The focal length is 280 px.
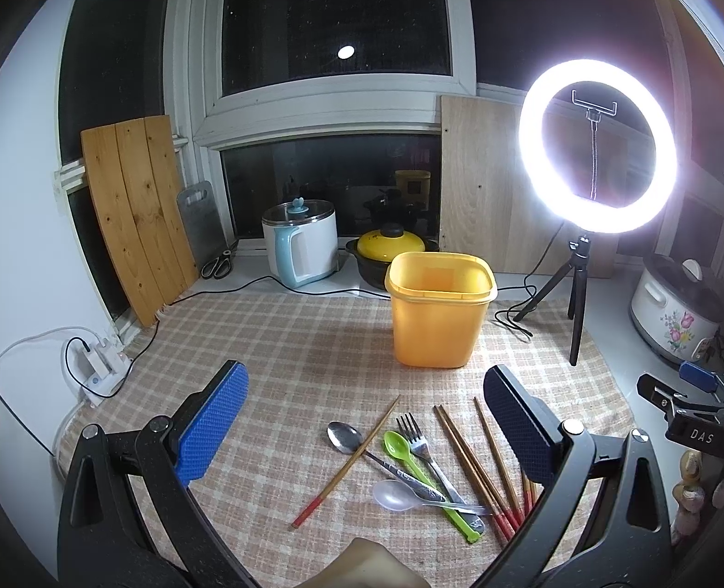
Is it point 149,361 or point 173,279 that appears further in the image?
point 173,279

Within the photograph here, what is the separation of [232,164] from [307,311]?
1.673ft

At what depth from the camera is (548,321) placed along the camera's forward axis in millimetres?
473

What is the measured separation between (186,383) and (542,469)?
474mm

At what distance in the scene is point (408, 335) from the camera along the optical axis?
1.232 feet

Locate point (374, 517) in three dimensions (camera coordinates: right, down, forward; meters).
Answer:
(0.012, 0.235, 0.229)

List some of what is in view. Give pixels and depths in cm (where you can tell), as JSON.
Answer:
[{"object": "clear plastic spoon", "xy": [394, 494]}, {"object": "empty yellow tub", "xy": [439, 311], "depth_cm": 33.6}, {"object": "kettle", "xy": [303, 244], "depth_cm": 56.7}, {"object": "green plastic spoon", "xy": [408, 459], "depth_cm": 28.3}, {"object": "fork", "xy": [415, 436], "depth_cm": 31.2}, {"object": "metal spoon", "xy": [344, 438], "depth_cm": 30.8}]

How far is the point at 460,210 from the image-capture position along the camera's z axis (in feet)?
1.937

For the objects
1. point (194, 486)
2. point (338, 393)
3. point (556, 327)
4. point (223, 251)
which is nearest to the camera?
point (194, 486)

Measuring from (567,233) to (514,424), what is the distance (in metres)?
0.700

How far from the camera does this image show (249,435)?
31.5 cm

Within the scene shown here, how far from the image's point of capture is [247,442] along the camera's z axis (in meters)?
0.305

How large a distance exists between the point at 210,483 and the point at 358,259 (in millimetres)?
483

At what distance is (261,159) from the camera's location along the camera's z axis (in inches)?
26.89

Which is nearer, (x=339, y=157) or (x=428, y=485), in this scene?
(x=428, y=485)

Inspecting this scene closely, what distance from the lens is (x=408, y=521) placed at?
0.729ft

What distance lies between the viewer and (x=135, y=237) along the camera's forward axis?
44.8 cm

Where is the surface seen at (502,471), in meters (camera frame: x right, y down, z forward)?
(0.163, 0.209, 0.253)
